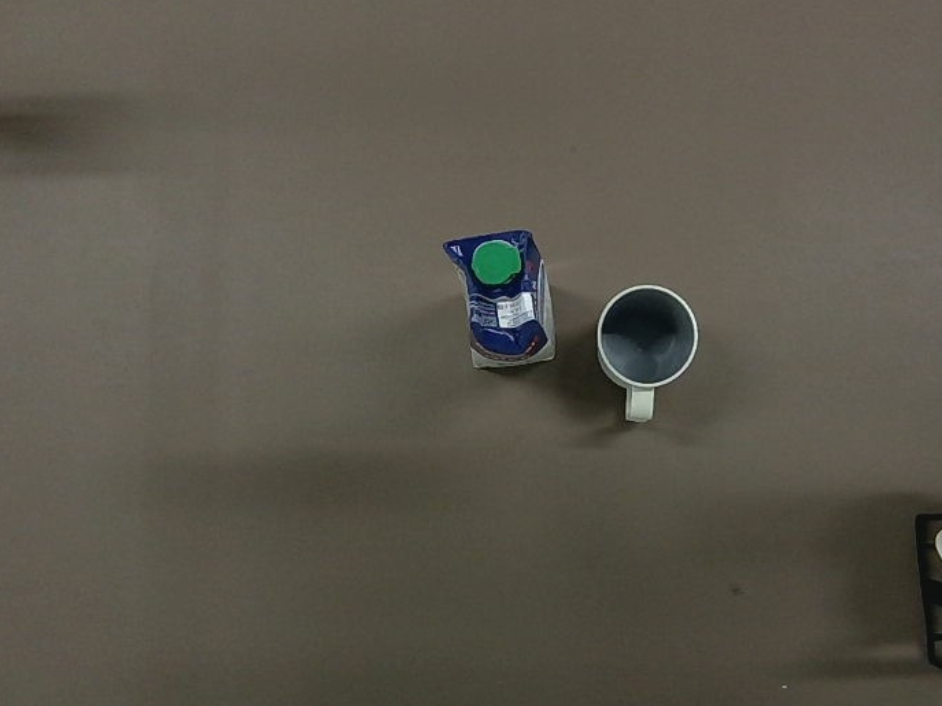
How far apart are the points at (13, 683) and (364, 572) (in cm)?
31.4
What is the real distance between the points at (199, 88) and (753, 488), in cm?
63.4
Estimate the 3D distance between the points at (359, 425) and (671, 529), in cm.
29.6
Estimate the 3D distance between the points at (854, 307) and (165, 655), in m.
0.685
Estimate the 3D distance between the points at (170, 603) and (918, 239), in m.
0.753
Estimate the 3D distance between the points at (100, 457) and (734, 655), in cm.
59.1
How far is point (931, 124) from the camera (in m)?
0.881
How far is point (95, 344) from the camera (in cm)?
85.0
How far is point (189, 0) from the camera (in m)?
0.889
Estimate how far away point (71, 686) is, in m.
0.814
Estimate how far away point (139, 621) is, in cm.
81.8
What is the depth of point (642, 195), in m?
0.876
